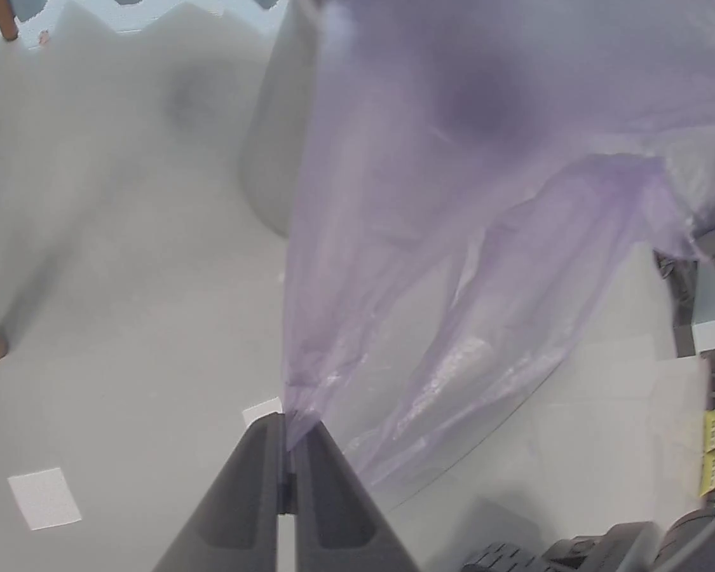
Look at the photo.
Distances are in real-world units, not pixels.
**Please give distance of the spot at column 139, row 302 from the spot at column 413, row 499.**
14.6 in

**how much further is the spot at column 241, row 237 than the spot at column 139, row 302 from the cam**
2.7 in

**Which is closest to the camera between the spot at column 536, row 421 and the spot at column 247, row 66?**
the spot at column 247, row 66

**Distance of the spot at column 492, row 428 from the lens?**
17.6 in

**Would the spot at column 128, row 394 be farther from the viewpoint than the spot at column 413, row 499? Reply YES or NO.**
NO

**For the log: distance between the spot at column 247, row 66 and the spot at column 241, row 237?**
10.3 in

